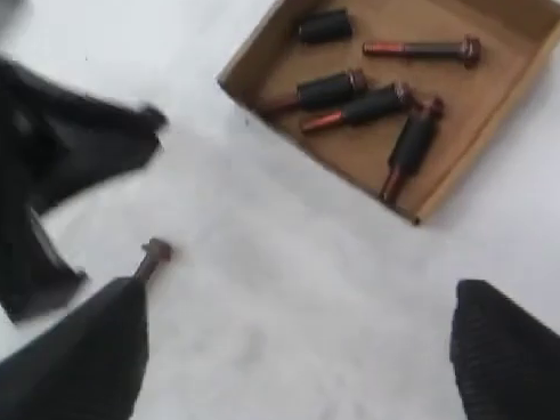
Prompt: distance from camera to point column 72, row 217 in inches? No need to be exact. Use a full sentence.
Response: The distance from the camera to point column 72, row 217 is 15 inches.

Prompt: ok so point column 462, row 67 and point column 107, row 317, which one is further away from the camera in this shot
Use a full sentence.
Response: Between point column 107, row 317 and point column 462, row 67, the one that lies farther from the camera is point column 462, row 67.

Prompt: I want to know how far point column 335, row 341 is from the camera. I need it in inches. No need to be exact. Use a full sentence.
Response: Point column 335, row 341 is at a depth of 13 inches.

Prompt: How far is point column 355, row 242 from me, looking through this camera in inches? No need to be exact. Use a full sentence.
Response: The distance from the camera to point column 355, row 242 is 14 inches.

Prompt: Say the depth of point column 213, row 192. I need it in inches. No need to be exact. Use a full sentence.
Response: The camera sees point column 213, row 192 at a depth of 15 inches.

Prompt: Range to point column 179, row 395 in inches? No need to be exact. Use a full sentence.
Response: Point column 179, row 395 lies at roughly 14 inches from the camera.

